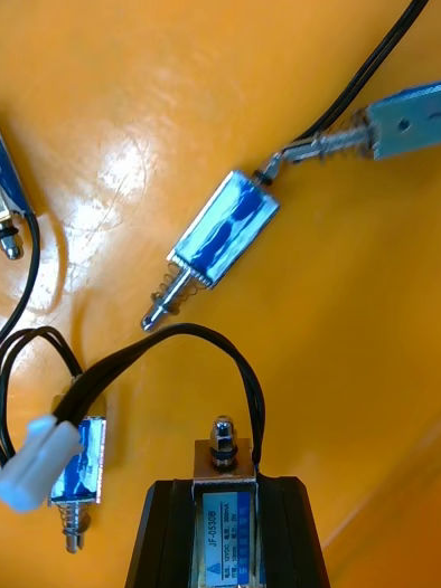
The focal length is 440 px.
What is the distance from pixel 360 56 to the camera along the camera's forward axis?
0.378 feet

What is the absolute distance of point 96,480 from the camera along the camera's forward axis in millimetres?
133

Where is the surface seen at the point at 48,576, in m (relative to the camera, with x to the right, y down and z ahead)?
(-0.061, 0.100, 0.157)

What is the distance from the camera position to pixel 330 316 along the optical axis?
13.3 centimetres

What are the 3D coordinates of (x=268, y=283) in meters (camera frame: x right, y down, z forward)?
(0.014, -0.003, 0.131)

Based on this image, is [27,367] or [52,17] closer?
[52,17]

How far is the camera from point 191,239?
0.12 metres

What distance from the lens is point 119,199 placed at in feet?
0.41

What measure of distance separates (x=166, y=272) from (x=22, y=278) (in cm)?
4.3

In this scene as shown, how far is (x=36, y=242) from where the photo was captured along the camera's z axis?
124mm

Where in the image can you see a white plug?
[36, 463]

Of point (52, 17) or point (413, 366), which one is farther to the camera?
point (413, 366)

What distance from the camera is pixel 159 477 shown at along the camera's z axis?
14.7cm

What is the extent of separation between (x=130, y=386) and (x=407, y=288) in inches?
3.55

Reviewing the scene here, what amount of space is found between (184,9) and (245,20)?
0.054 ft

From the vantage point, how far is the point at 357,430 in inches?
5.58

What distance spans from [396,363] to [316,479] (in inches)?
1.85
